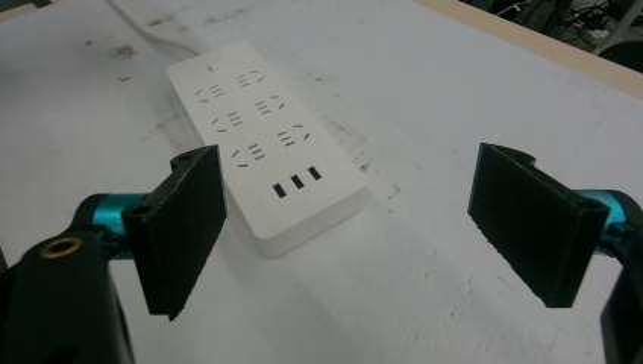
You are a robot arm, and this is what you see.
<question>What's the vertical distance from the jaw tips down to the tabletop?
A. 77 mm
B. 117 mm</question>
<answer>B.</answer>
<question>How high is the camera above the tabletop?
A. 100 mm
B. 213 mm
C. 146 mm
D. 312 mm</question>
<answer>B.</answer>
